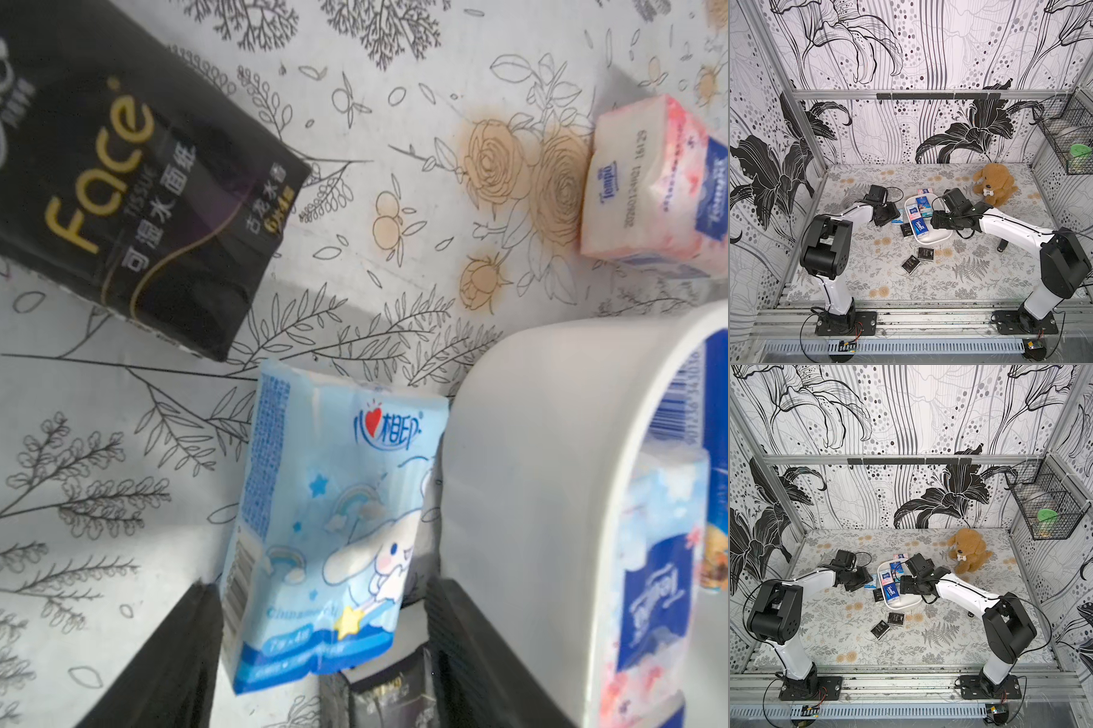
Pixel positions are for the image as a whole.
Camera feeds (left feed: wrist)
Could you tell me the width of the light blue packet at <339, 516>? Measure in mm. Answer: 50mm
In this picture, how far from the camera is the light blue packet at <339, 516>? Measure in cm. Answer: 9.9cm
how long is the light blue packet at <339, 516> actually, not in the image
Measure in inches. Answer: 2.8in
